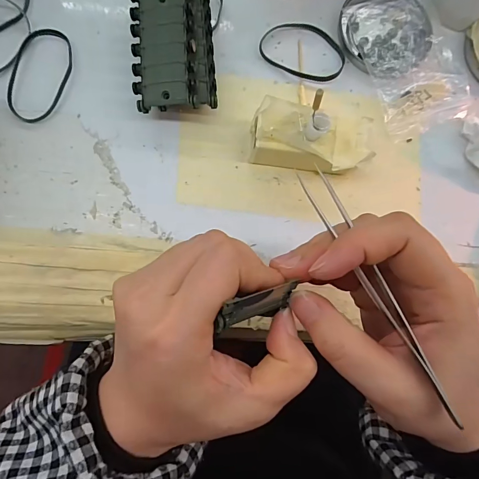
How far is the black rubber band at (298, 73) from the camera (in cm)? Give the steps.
Opposite edges: (264, 33), (342, 68)
Actual span: about 7.0 cm
Span in pixels = sqrt((342 - 264)^2 + (68 - 33)^2) = 85 px
Focal length: about 350 px
Distance from the camera = focal length * actual span / span in pixels = 350 * 7.0 / 85 = 28.8 cm
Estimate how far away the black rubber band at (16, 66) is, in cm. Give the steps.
Opposite edges: (58, 30), (19, 119)
Actual span: about 7.1 cm
Span in pixels = sqrt((58 - 19)^2 + (119 - 30)^2) = 97 px
Distance from the camera = focal length * actual span / span in pixels = 350 * 7.1 / 97 = 25.6 cm
